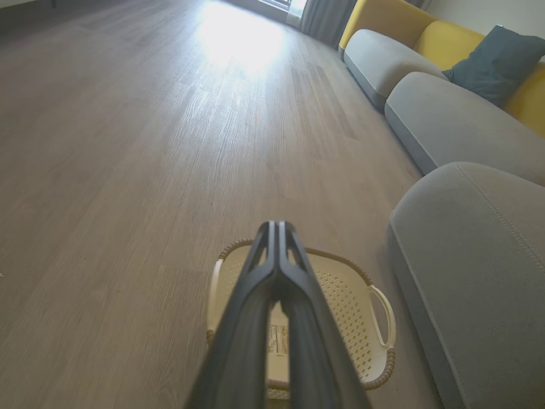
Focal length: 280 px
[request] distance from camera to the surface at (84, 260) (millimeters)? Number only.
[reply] 531
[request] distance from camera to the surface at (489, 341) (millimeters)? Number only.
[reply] 425
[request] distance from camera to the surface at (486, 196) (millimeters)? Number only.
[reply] 521
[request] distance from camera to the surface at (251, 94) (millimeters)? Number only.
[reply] 1307
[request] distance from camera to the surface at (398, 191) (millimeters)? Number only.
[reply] 1106
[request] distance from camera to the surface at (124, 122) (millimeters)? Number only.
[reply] 858
